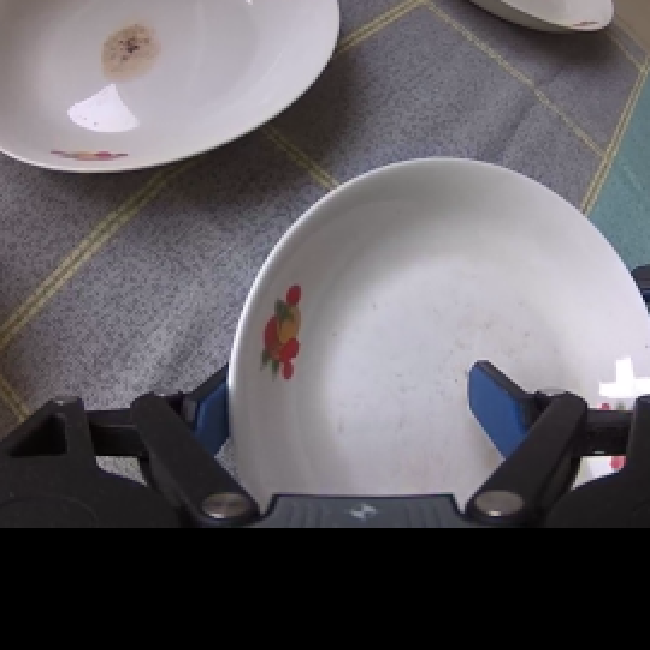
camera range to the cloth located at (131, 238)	0.175 m
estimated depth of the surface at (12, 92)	0.166 m
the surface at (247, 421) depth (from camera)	0.129 m
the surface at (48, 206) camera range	0.171 m
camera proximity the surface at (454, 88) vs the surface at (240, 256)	the surface at (240, 256)
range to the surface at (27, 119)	0.165 m
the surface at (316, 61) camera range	0.181 m
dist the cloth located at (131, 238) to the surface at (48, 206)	0.042 m
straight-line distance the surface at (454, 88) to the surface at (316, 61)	0.093 m
